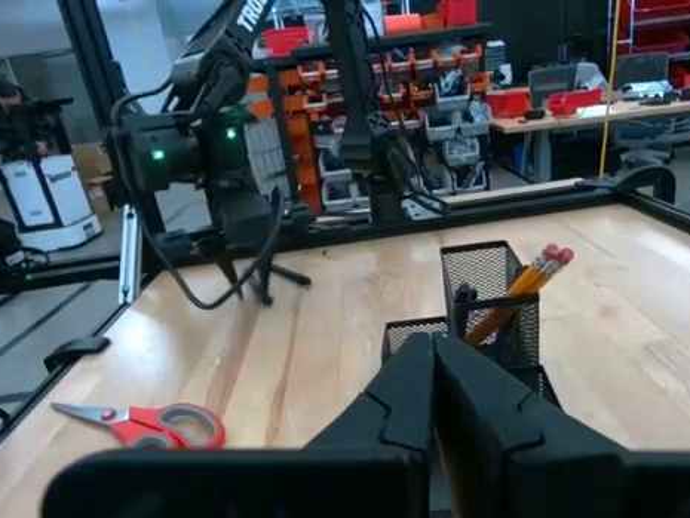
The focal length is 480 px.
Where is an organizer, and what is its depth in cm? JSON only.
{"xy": [480, 264], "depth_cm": 37.6}
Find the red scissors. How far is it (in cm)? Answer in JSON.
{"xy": [144, 428], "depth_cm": 36.0}
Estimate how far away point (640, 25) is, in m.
3.70
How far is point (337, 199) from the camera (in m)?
2.21
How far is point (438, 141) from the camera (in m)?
2.10
